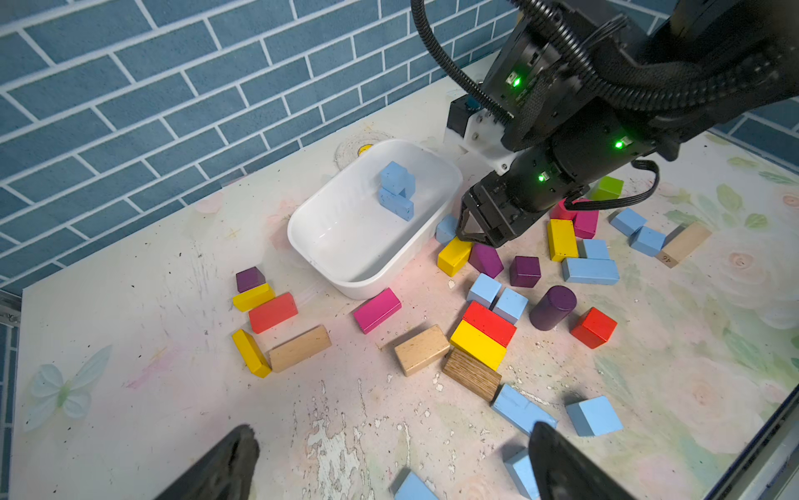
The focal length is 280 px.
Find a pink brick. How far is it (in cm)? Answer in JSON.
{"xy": [375, 311], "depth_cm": 36.3}
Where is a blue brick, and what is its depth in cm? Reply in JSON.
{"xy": [162, 53], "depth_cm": 37.7}
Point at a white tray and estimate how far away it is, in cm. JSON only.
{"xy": [353, 240], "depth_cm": 43.3}
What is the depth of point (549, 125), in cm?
18.9
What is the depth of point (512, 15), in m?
0.688
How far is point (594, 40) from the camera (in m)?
0.154
